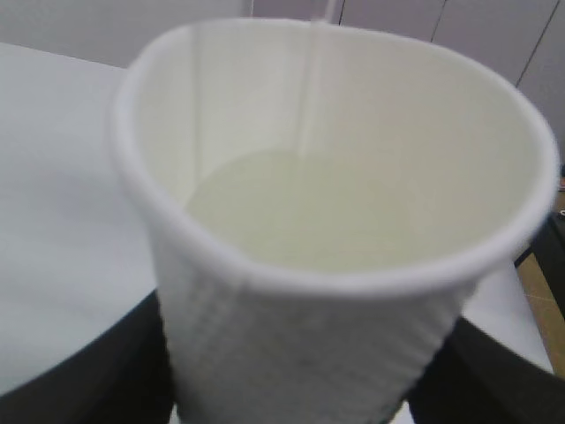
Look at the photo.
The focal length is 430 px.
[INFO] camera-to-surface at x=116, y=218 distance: 29.8cm
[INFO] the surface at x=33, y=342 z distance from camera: 22.0cm
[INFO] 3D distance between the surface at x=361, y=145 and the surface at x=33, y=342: 19.9cm
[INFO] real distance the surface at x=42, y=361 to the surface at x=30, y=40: 45.8cm
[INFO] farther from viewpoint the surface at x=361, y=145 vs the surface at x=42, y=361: The surface at x=42, y=361
